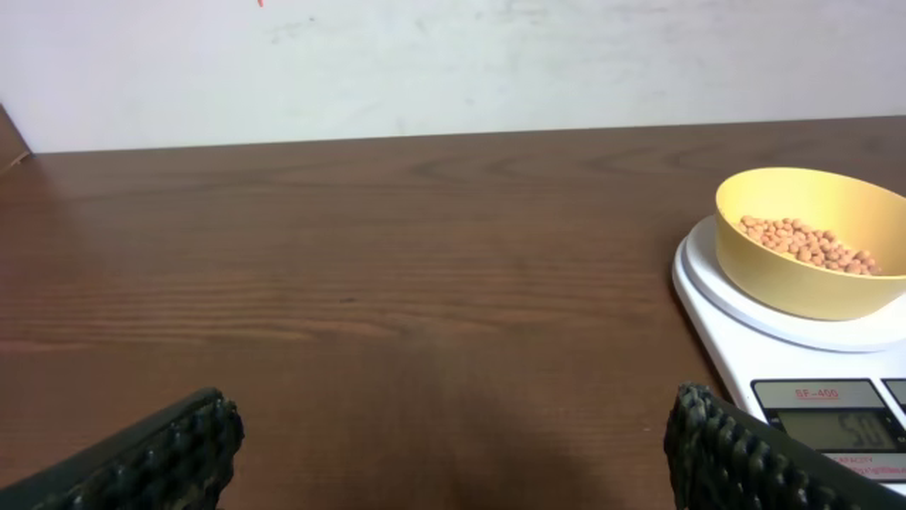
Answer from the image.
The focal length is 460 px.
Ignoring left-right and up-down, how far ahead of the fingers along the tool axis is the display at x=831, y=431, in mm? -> 100 millimeters or so.
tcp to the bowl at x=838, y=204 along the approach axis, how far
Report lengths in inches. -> Looks like 9.1 inches.
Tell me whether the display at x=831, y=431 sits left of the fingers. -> No.
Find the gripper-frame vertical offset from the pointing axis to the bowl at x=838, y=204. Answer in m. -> The gripper's vertical error to the bowl at x=838, y=204, expressed in its own frame, is 0.036 meters down.
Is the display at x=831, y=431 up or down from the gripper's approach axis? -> For pointing at the display at x=831, y=431, the required vertical shift in the gripper's frame is down.
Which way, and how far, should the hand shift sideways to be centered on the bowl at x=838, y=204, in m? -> For the bowl at x=838, y=204: 0.268 meters to the right.
